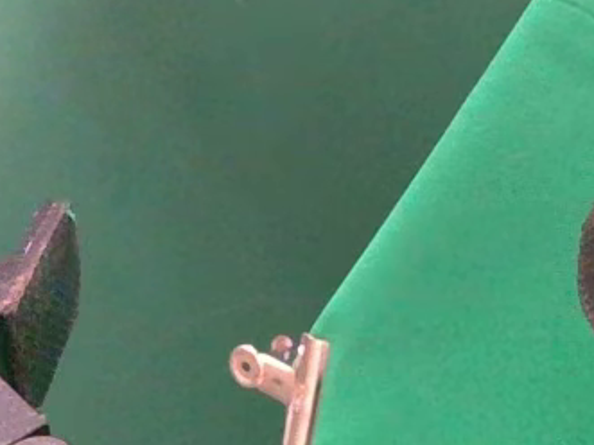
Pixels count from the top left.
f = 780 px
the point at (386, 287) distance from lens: 393 millimetres.
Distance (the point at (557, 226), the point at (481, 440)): 106 millimetres.
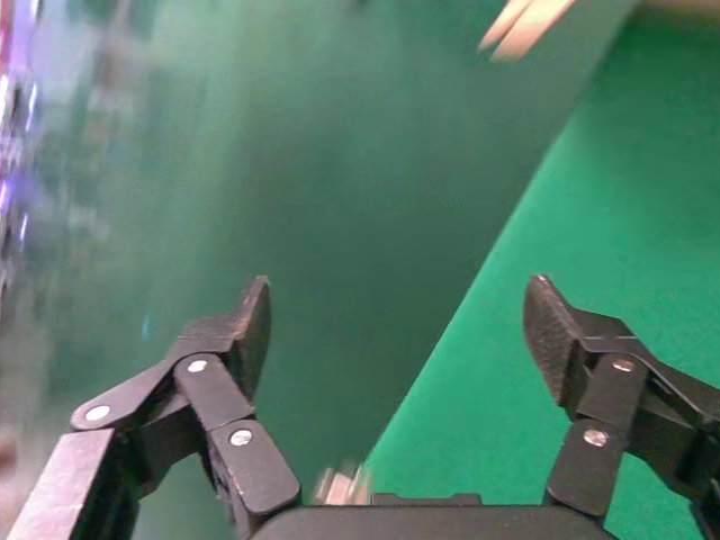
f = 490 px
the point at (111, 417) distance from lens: 97 millimetres.
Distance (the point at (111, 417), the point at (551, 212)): 292 millimetres.
